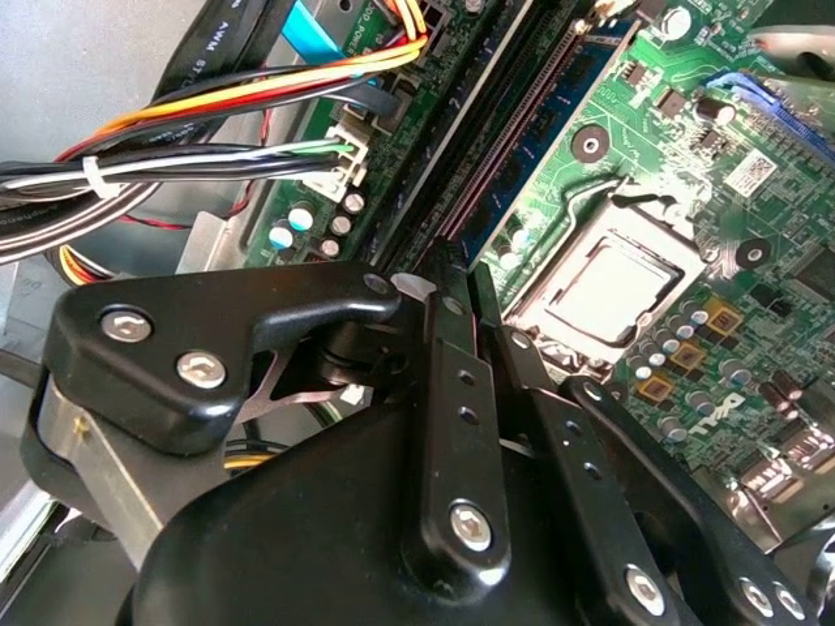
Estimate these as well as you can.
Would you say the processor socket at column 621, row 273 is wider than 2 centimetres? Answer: Yep.
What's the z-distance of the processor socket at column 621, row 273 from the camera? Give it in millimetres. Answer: About 179 millimetres.
